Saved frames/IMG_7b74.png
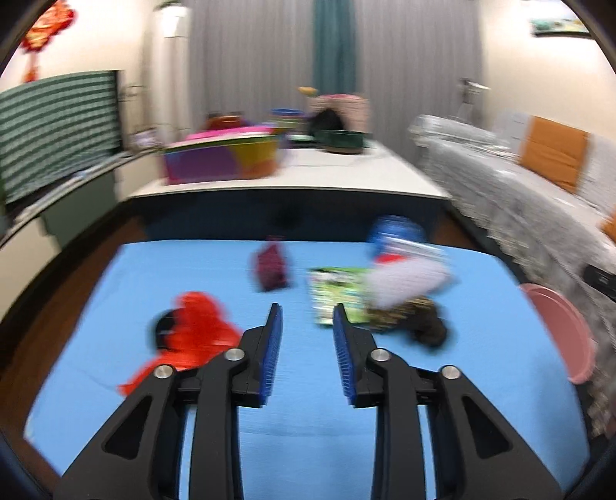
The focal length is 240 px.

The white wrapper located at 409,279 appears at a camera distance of 226 millimetres.
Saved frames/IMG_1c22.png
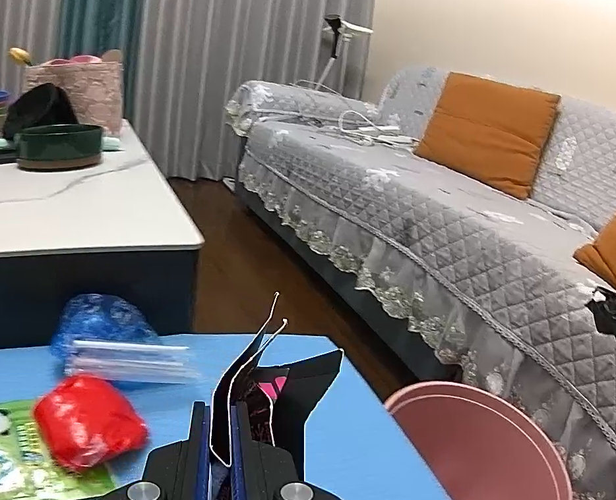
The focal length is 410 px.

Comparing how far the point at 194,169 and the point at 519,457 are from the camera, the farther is the point at 194,169.
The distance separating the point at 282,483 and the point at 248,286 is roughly 1098 millimetres.
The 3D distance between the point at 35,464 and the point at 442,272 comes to 720 millimetres.
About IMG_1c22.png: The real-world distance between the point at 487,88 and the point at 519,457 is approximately 1290 millimetres.
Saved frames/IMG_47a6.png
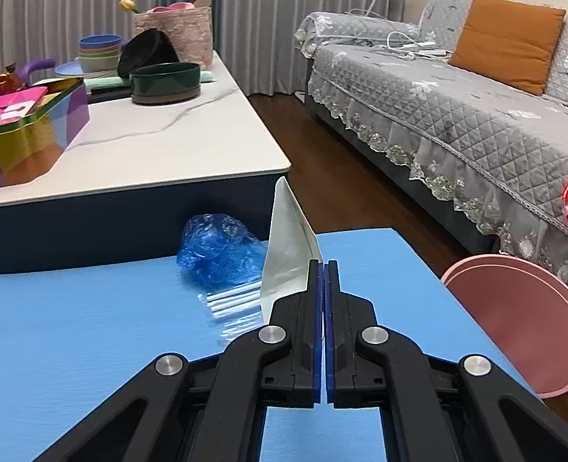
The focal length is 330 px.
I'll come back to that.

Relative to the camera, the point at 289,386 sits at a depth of 70 millimetres.
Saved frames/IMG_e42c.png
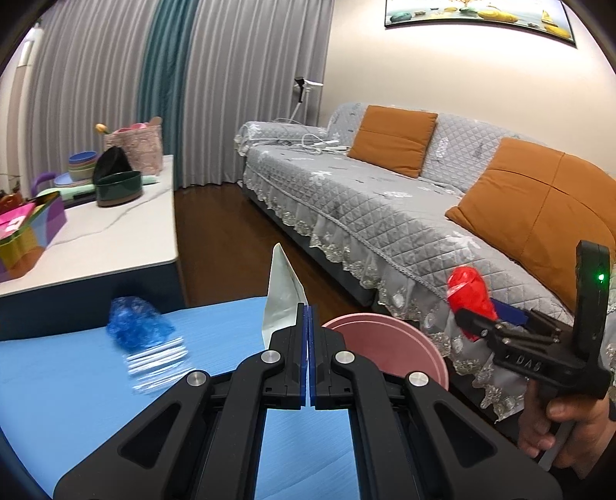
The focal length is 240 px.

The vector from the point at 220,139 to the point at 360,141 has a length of 1230 millimetres.
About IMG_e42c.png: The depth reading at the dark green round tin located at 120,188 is 406 millimetres.
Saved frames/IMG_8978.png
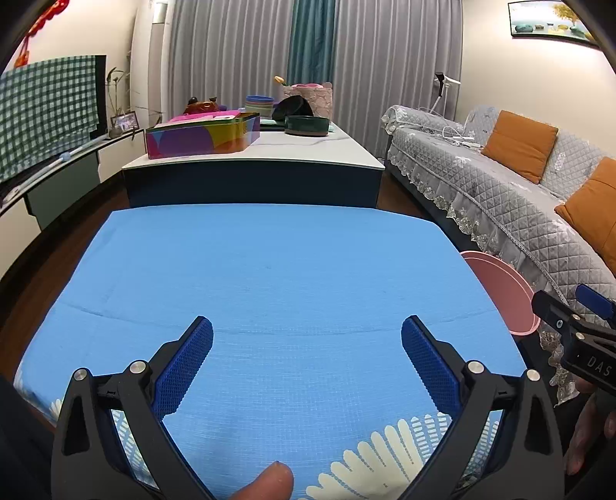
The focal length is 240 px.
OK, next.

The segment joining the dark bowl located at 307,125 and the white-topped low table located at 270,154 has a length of 292 millimetres.
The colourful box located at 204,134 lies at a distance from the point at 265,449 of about 514 millimetres.
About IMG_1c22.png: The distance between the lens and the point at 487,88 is 1301 millimetres.
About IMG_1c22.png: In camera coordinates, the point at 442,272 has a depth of 755 millimetres.
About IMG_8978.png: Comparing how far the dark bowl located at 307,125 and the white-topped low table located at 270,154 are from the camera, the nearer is the white-topped low table.
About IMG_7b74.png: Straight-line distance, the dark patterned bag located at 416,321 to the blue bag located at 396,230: 158 millimetres.
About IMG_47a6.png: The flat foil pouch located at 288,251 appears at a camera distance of 156 millimetres.
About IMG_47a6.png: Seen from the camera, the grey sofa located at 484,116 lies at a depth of 613 millimetres.
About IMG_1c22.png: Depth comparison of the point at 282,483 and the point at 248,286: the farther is the point at 248,286.
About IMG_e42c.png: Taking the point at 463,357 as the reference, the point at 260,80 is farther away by 1258 millimetres.
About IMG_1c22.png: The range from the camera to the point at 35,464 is 181 millimetres.
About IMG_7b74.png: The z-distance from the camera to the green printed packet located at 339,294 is 268 millimetres.
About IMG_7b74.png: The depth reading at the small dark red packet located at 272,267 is 301 millimetres.
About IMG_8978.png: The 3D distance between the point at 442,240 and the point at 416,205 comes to 1037 millimetres.
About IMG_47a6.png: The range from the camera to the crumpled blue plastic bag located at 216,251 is 319 millimetres.
